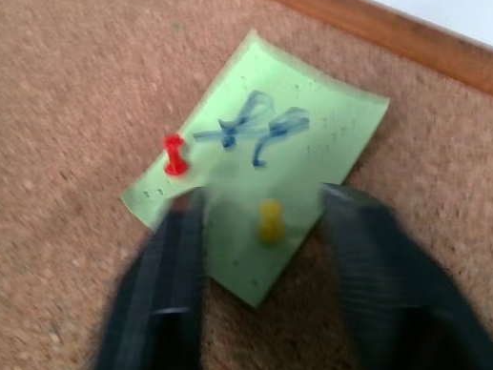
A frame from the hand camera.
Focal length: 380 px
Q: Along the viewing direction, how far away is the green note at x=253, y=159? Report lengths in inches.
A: 4.5 in
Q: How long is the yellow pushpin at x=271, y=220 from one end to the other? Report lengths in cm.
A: 1.3 cm
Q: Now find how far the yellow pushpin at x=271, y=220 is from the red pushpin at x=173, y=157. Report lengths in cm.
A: 3.4 cm
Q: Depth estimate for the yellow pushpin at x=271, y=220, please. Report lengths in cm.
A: 10.5 cm
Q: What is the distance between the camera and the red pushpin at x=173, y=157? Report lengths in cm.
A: 11.1 cm
